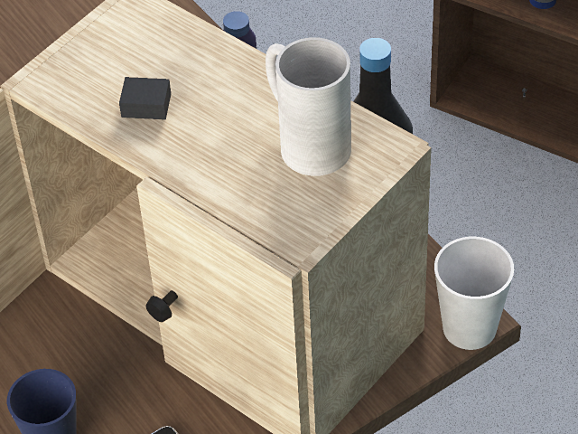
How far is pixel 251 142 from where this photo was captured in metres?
1.586

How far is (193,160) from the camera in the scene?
157.4cm

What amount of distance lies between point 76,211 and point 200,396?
25.3 cm

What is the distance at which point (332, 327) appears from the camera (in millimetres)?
1589

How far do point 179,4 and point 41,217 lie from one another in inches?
17.40

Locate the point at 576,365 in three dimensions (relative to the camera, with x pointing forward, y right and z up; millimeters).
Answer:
(2876, 485, -251)

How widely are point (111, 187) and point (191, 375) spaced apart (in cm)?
25.0

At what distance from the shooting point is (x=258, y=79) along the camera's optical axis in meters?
1.638

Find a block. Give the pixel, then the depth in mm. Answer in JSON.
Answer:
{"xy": [144, 98], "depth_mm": 1600}

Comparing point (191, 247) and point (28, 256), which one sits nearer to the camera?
point (191, 247)

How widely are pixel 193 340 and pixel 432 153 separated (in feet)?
5.133

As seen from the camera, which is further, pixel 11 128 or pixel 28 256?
pixel 28 256

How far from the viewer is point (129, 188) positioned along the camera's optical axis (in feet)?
6.252

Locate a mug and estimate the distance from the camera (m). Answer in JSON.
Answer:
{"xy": [312, 110], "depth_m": 1.490}

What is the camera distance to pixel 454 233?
3.070m

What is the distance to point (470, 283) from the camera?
1.778 meters

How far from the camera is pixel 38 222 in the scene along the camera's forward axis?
1795mm

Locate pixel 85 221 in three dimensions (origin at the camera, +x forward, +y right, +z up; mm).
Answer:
(1865, -223, -5)

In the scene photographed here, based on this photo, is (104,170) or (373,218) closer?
(373,218)
